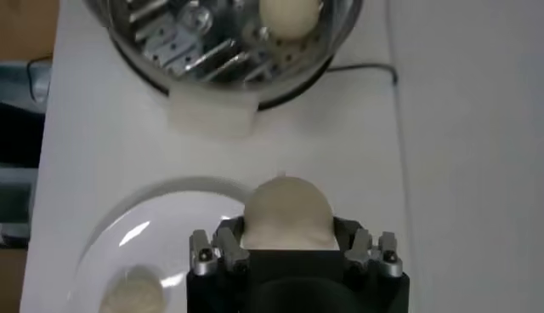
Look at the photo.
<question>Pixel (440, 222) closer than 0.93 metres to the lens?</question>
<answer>yes</answer>
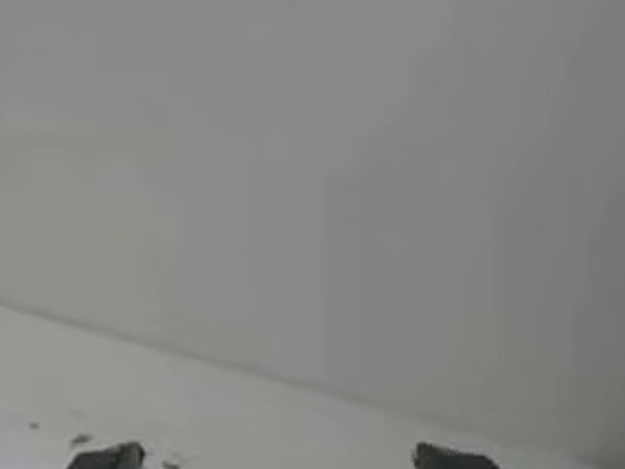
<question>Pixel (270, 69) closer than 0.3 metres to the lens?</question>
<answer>no</answer>
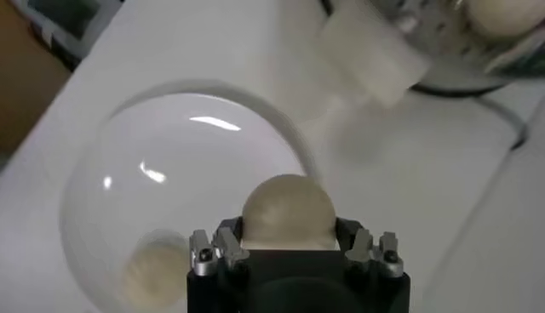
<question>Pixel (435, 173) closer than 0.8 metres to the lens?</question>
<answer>yes</answer>
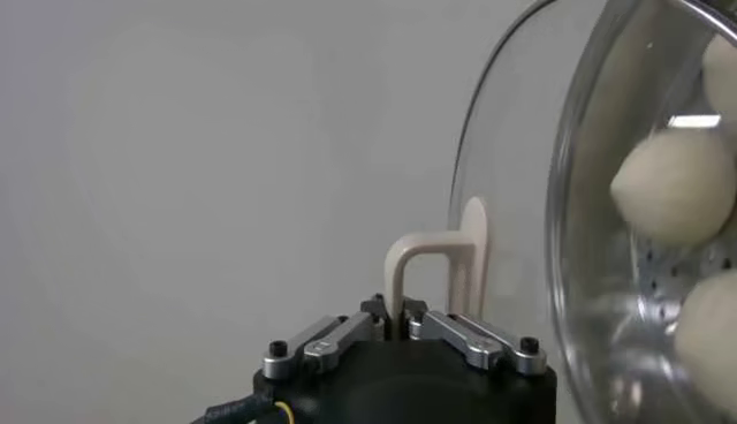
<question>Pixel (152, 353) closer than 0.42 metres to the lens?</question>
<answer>no</answer>
